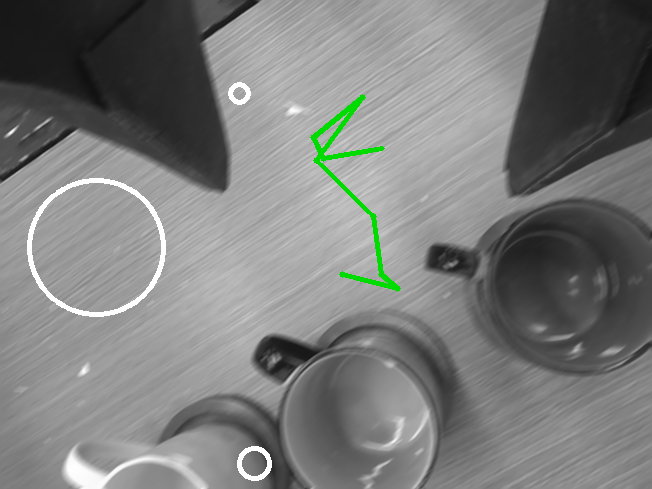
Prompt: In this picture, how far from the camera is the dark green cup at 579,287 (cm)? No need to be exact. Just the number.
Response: 30

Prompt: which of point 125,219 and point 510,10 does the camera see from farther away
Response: point 125,219

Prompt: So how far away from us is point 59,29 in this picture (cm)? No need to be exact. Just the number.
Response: 7

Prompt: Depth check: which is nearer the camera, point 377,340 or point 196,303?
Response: point 377,340

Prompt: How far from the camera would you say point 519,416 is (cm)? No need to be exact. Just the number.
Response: 32

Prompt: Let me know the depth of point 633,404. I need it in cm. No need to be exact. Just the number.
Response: 30

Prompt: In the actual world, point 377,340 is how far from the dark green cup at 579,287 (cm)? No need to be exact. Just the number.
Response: 14

